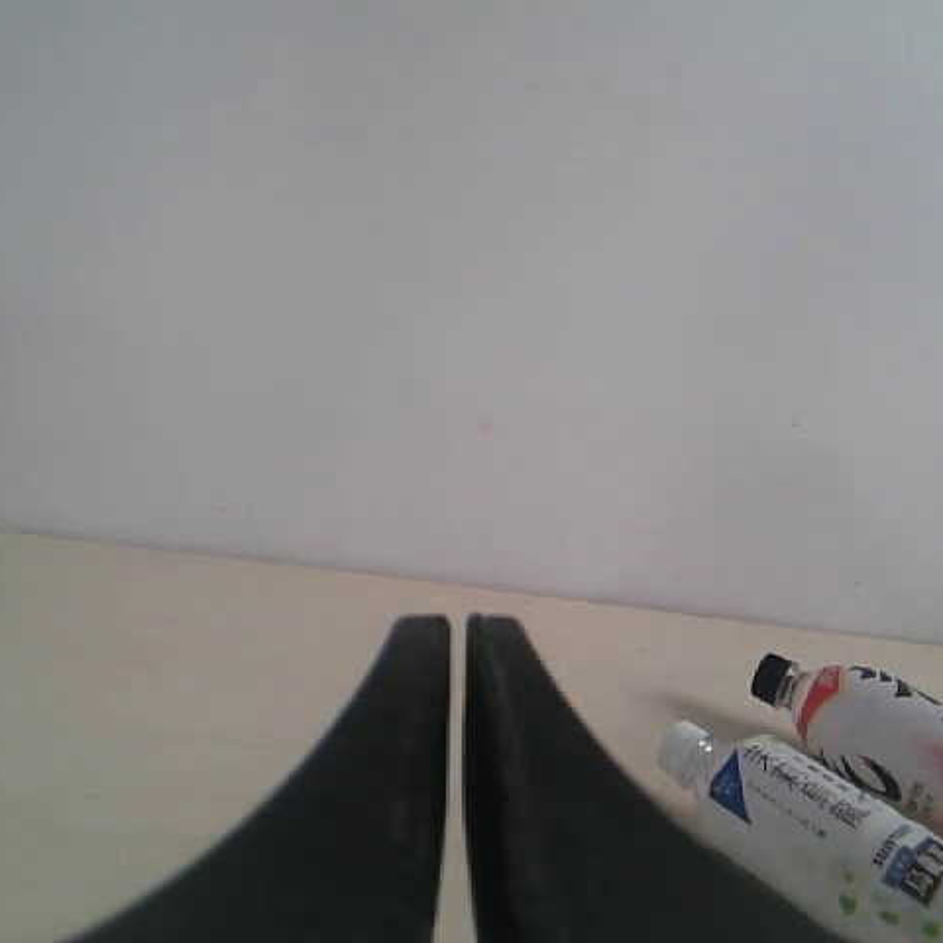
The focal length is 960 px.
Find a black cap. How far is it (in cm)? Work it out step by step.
Position in the image: (765, 686)
Opposite edges: (760, 698), (779, 655)
Apparent size = sqrt((779 - 760)^2 + (698 - 655)^2) = 47 px
Physical size ≈ 2.9 cm
Depth = focal length * physical size / apparent size = 960 * 2.9 / 47 = 59.2 cm
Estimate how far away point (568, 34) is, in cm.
59.9
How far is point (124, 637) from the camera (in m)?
0.57
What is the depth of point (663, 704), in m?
0.62
